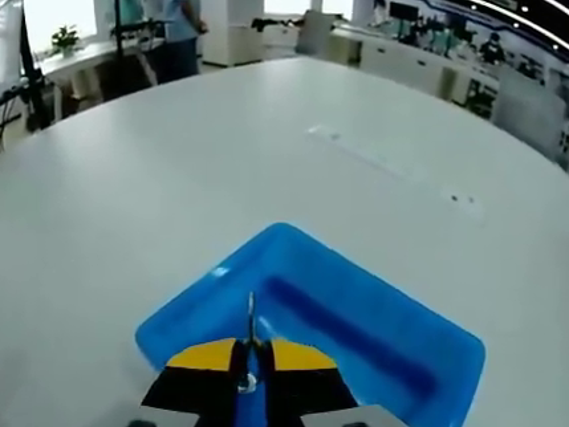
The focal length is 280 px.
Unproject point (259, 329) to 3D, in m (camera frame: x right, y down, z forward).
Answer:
(-0.016, 0.080, 0.182)

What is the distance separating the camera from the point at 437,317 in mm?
143

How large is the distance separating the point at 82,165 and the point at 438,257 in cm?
46.2

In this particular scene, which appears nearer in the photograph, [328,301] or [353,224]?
[328,301]

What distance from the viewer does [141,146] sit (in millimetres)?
366

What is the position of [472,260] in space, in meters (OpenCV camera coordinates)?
(0.202, 0.051, 0.248)

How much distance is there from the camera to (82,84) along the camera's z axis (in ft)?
6.872

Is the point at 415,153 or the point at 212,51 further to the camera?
the point at 212,51

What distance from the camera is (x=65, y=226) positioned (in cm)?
23.4

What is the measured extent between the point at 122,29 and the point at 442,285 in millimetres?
1759

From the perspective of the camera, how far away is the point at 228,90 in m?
0.575

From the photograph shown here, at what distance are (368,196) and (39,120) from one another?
0.840m

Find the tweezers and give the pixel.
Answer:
(250, 326)

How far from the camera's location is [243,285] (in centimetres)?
18.4

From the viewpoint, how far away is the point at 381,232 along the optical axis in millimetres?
270

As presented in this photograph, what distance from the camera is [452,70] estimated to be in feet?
6.150

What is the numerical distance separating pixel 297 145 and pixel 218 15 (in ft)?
12.031

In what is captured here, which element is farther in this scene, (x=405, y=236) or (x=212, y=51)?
(x=212, y=51)
